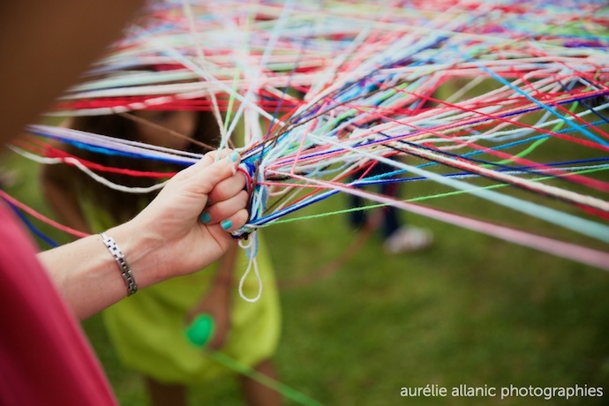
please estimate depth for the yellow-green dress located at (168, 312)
1.74 m
